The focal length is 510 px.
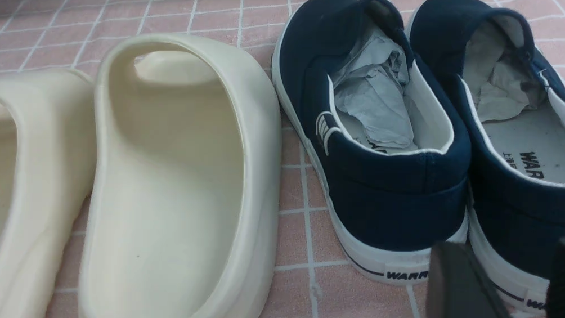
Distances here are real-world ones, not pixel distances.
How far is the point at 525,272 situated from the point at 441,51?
0.14 meters

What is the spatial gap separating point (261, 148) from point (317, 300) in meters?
0.09

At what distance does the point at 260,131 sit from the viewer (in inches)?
11.81

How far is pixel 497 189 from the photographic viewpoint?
0.712ft

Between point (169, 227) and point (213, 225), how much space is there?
0.078ft

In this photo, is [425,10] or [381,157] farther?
[425,10]

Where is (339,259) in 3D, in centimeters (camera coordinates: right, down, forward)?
(3.1, 5.4, 27.4)

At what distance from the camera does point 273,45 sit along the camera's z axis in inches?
17.74

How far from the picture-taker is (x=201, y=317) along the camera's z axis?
0.731 ft

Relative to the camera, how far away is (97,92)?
0.29 meters

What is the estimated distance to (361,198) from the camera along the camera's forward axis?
0.775 ft

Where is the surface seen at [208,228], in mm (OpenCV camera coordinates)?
(-39, 37, 273)

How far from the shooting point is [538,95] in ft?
0.95

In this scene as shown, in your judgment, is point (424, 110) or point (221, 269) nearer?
point (221, 269)

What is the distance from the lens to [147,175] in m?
0.30

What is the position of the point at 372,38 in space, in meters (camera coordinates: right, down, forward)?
(0.056, -0.076, 0.319)

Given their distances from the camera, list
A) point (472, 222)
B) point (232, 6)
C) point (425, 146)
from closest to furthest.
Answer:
1. point (472, 222)
2. point (425, 146)
3. point (232, 6)

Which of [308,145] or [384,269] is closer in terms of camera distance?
[384,269]

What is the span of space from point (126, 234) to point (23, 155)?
69 mm

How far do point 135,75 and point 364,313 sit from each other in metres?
0.24

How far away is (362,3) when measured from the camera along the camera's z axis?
306 millimetres

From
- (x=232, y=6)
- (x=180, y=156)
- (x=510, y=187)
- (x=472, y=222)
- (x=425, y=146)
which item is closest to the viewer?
(x=510, y=187)

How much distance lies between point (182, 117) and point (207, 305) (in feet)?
0.53
